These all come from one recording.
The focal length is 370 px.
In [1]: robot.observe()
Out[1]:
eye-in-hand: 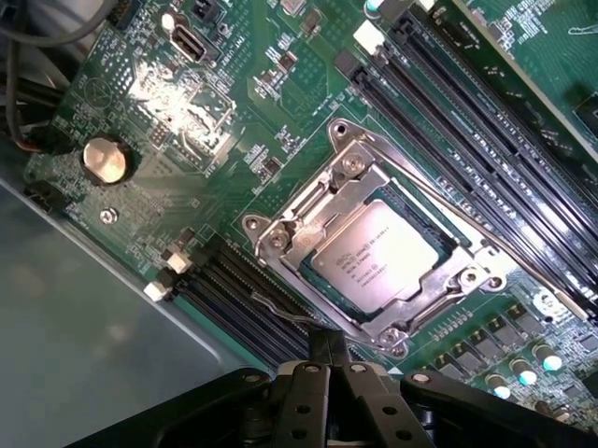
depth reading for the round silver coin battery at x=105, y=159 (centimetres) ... 16.0
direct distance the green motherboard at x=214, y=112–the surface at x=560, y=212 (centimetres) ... 14.5
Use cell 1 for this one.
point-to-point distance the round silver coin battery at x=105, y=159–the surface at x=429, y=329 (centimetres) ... 16.8
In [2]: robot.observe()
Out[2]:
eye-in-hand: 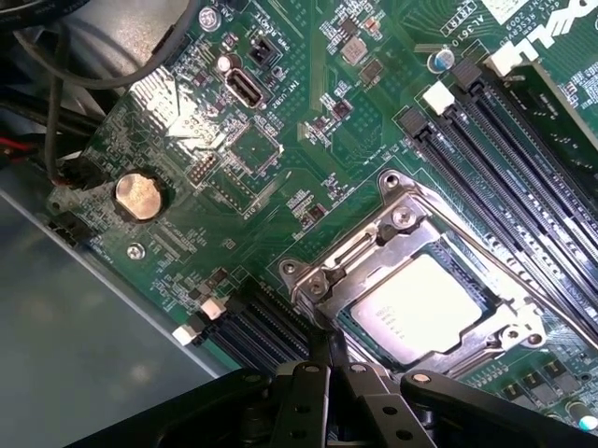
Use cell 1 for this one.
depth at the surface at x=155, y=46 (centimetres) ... 14.5
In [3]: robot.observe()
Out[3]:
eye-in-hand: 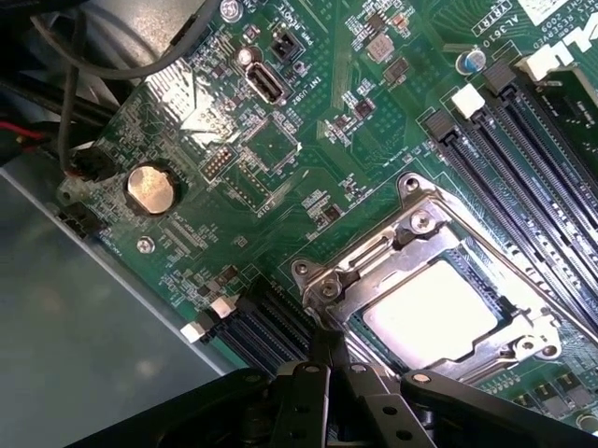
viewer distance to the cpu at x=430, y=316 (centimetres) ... 14.9
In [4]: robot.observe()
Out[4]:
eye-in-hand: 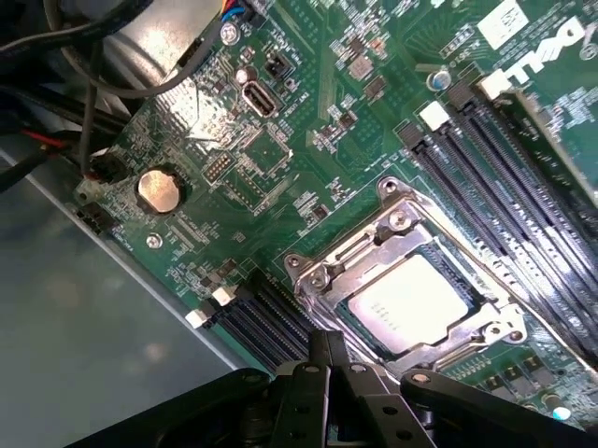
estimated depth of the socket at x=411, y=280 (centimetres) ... 16.2
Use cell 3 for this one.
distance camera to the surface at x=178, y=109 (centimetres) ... 14.1
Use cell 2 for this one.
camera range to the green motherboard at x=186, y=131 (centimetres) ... 14.6
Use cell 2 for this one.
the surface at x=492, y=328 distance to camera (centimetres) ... 15.2
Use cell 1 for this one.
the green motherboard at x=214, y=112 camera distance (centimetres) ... 15.2
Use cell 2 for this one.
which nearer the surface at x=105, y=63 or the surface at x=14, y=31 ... surface at x=14, y=31
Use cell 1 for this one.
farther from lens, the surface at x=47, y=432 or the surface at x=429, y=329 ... surface at x=47, y=432
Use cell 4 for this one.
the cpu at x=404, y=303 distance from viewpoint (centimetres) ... 16.7
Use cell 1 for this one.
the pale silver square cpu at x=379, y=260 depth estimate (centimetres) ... 15.7
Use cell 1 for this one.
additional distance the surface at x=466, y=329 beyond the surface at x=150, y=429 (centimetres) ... 9.6
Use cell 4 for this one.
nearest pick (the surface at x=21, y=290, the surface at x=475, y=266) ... surface at x=475, y=266
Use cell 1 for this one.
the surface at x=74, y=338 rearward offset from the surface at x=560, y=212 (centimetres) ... 5.3
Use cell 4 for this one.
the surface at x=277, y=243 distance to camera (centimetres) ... 17.4
